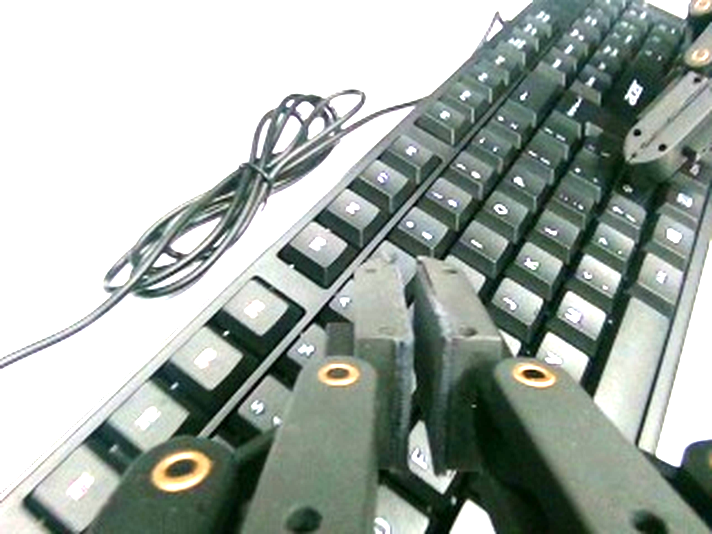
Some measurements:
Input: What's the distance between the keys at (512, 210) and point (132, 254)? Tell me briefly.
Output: Looks like 13.1cm.
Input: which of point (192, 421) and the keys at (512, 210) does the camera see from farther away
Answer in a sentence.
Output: That would be the keys at (512, 210).
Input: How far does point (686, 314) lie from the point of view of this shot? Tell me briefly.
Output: Depth: 16.5cm.
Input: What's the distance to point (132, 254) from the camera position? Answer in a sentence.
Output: It's about 15.9cm away.
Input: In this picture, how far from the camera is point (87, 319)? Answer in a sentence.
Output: It's 13.8cm away.
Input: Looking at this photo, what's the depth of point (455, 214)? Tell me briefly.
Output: Roughly 16.6cm.
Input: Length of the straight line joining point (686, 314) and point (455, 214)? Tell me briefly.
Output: About 8.8cm.
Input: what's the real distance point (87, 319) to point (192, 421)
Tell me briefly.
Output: 4.8cm or so.
